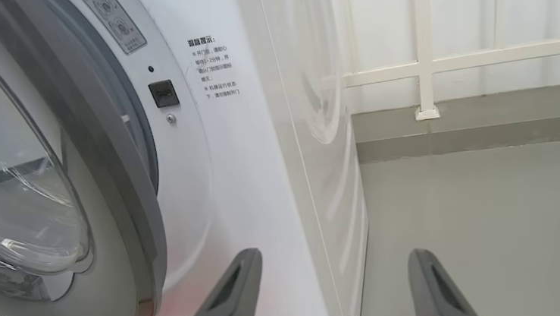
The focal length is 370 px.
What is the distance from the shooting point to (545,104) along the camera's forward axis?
1023mm

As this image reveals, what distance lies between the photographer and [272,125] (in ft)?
1.084

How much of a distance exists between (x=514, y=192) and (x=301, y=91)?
0.661 metres

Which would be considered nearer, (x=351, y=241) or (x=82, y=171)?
(x=82, y=171)

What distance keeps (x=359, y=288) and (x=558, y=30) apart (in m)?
0.963

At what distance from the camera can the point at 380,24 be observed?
1115 mm

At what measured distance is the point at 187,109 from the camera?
0.359 metres

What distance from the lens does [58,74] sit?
241 mm

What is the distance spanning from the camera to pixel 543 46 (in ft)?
3.213

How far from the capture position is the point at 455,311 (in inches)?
2.67

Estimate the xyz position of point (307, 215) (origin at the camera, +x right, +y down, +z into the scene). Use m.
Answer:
(0.029, 0.060, 0.388)

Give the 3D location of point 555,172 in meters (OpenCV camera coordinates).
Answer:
(0.664, 0.031, 0.820)

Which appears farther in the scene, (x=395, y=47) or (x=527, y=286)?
(x=395, y=47)

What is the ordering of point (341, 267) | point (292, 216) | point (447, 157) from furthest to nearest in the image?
point (447, 157), point (341, 267), point (292, 216)

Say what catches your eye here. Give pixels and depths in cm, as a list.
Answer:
- low grey kerb (558, 108): 98.4 cm

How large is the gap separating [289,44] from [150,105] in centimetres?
15.0

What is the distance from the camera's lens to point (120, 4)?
33.1cm

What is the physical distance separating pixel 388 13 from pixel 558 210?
70.8 cm
